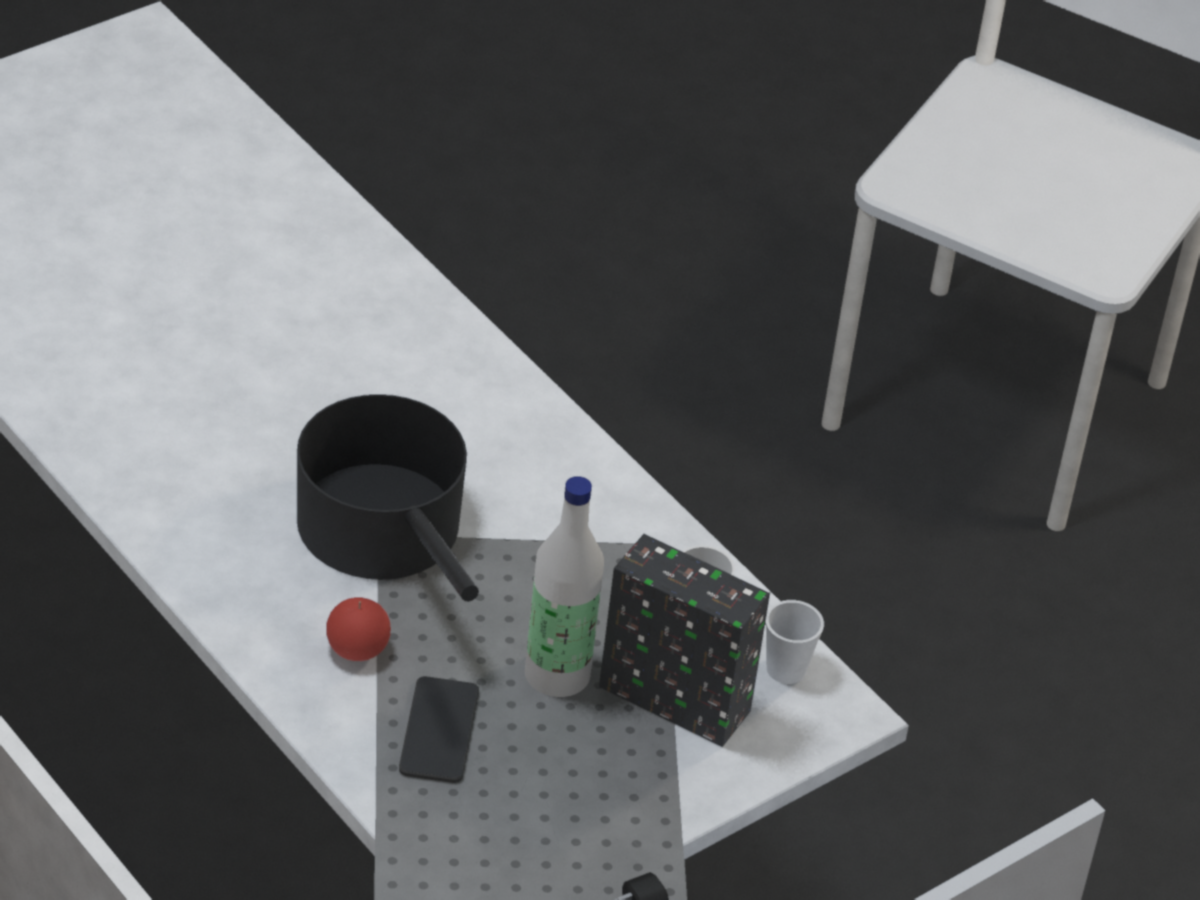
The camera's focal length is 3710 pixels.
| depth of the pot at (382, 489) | 4.45m |
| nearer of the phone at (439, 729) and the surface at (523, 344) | The phone at (439, 729) |
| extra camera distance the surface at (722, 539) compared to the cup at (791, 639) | 1.15m |
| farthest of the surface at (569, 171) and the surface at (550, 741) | The surface at (569, 171) |
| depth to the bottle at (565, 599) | 4.13m |
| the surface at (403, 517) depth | 4.28m |
